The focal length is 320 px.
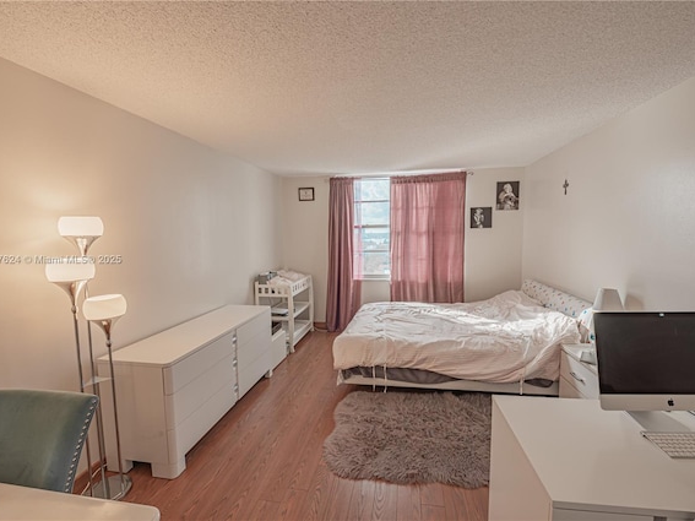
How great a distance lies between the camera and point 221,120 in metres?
2.46

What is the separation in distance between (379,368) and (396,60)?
7.61ft

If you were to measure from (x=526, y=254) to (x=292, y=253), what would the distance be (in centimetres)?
341

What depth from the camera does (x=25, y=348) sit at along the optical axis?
169 centimetres

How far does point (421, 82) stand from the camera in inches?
72.1

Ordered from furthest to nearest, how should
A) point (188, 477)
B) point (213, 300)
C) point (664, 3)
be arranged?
point (213, 300)
point (188, 477)
point (664, 3)

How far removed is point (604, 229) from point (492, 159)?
165 cm

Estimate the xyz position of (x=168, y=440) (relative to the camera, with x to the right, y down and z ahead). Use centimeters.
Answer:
(-107, 108, 195)

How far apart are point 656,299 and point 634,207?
2.17 feet

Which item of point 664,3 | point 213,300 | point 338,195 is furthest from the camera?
point 338,195

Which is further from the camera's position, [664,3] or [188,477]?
[188,477]

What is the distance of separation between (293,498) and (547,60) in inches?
107

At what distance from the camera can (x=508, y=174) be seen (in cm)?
436

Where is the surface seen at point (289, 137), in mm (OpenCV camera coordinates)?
(-514, -1106, 2892)

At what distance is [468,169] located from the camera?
441 centimetres

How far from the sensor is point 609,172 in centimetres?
249

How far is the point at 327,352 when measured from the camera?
158 inches

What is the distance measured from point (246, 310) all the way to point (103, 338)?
122 centimetres

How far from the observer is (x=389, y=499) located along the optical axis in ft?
5.82

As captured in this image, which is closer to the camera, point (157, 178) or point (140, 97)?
point (140, 97)

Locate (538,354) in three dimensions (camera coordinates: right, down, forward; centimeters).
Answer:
(154, 76, 252)

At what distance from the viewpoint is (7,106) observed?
1.62 metres
